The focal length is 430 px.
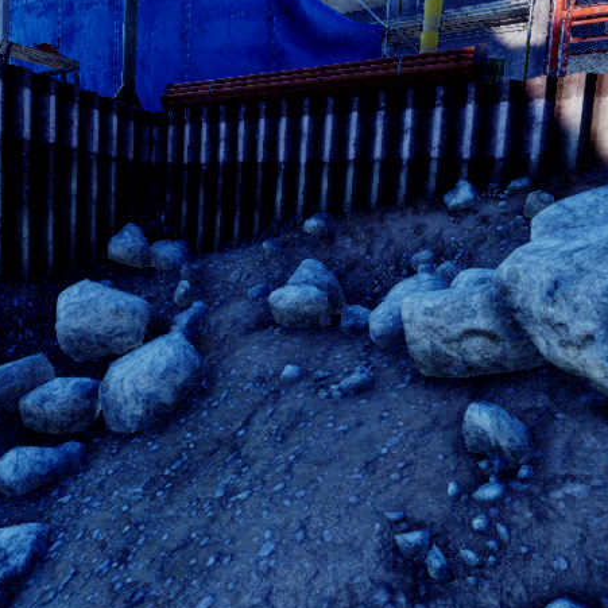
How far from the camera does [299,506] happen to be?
2927mm

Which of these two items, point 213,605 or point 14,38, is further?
point 14,38

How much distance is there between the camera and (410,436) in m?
3.22

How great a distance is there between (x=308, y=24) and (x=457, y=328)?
46.9 ft

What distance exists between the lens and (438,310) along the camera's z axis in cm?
354

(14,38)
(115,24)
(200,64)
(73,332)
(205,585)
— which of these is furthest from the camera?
(14,38)

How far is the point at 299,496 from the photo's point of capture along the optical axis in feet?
9.83

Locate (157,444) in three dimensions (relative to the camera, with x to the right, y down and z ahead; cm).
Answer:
(-151, 141, 447)

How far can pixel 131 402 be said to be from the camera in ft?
16.0

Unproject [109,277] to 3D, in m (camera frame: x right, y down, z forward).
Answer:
(-4.10, -0.58, 8.79)

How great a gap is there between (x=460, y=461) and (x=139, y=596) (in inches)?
85.3

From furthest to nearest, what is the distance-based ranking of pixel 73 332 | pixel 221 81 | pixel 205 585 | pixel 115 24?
pixel 115 24 → pixel 221 81 → pixel 73 332 → pixel 205 585

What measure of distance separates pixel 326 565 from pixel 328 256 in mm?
5601

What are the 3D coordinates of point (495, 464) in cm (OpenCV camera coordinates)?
(109, 90, 268)

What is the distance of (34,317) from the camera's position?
7448 millimetres

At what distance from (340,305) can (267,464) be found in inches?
122

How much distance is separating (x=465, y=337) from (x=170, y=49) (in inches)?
713

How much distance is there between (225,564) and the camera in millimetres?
2744

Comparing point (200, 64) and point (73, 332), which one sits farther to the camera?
point (200, 64)

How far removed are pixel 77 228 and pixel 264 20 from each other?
36.3ft

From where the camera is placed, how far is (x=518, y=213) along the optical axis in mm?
6523

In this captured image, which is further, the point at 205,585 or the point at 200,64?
the point at 200,64

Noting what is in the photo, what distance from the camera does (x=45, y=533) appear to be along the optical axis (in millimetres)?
3775
